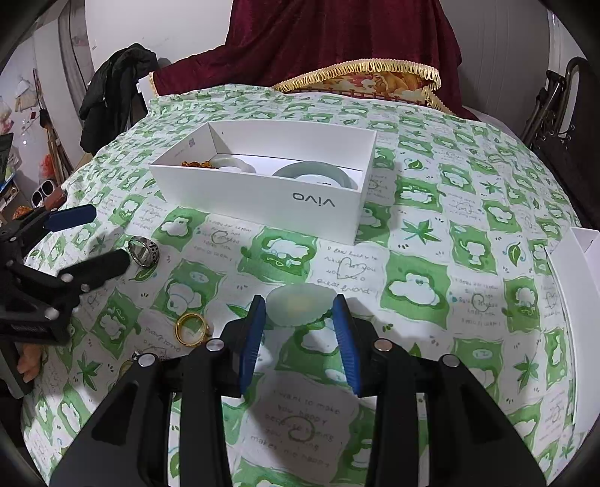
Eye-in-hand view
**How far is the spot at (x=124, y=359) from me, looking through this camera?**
10.3 centimetres.

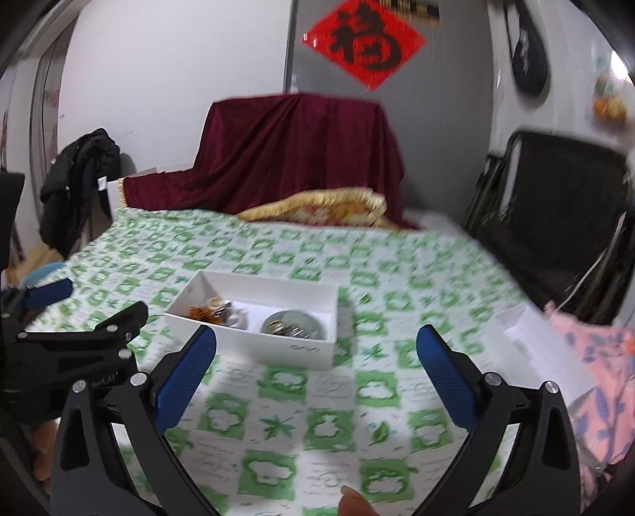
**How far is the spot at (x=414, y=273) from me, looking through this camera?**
39.5 centimetres.

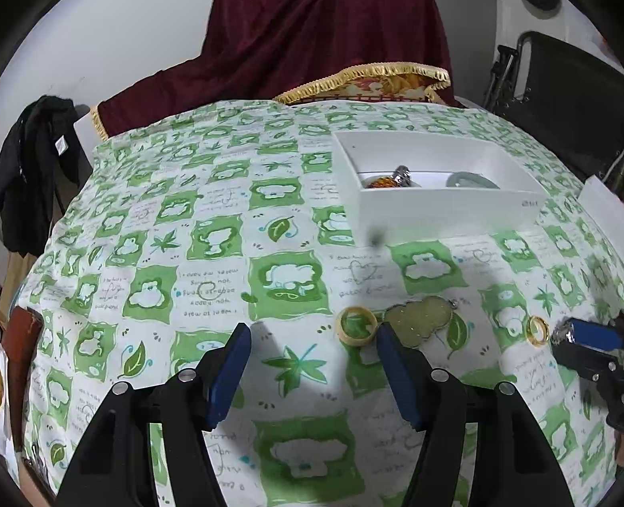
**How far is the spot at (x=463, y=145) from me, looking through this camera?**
19.7 centimetres.

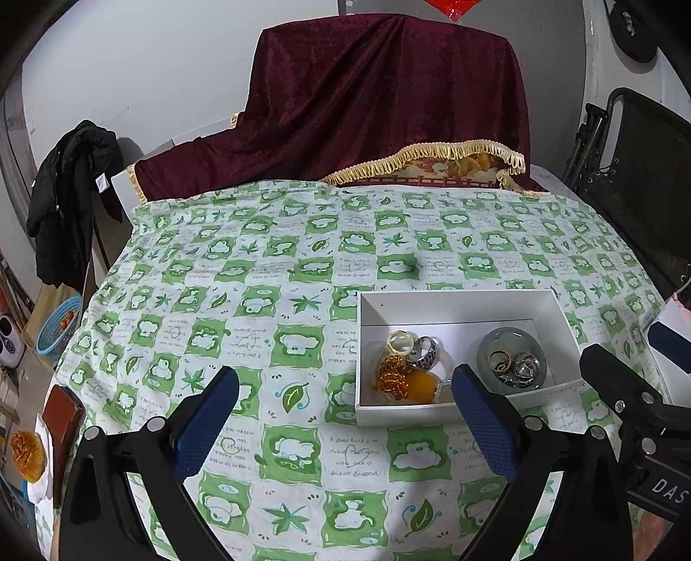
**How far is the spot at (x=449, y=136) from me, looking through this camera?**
33.6 centimetres.

